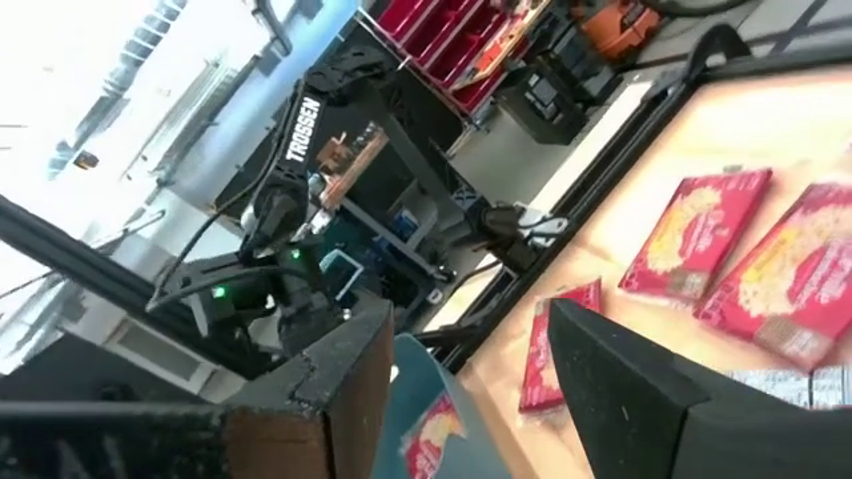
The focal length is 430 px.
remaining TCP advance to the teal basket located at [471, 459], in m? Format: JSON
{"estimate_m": 0.216}

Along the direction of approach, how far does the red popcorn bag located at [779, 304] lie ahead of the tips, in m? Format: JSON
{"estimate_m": 0.207}

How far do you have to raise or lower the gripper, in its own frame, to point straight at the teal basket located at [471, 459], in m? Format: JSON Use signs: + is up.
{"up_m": -0.284}

